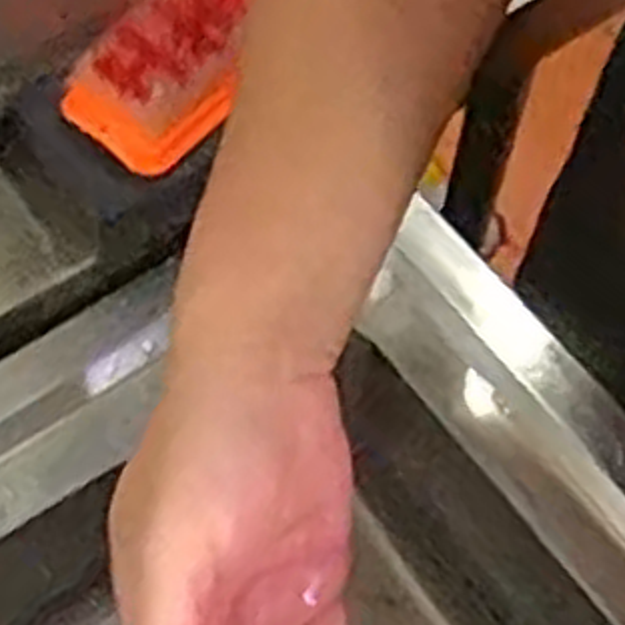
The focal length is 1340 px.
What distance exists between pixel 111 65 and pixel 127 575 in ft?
0.86

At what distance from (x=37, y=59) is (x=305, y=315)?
0.24 meters

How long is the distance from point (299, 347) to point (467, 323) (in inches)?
9.22

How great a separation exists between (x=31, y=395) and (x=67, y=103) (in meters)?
0.14

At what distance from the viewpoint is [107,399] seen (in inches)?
25.21

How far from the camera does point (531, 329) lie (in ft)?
2.22

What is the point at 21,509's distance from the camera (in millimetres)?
621

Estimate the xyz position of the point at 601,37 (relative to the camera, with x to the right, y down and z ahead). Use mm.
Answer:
(182, -174, 856)

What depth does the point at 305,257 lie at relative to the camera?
470 millimetres

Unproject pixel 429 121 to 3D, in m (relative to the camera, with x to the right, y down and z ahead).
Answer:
(0.042, -0.069, 0.484)

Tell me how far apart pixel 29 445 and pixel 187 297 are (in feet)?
0.66

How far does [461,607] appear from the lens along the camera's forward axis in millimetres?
733

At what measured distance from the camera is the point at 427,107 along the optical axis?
481mm

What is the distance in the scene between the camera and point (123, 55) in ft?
2.03

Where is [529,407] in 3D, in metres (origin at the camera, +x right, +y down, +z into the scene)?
(0.106, 0.046, 0.674)

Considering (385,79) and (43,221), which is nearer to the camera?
(385,79)

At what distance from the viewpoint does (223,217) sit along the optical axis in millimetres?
466

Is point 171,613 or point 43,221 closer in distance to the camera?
point 171,613

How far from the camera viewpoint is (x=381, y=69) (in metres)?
0.47

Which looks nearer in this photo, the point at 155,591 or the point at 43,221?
the point at 155,591

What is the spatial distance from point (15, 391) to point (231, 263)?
0.705 ft
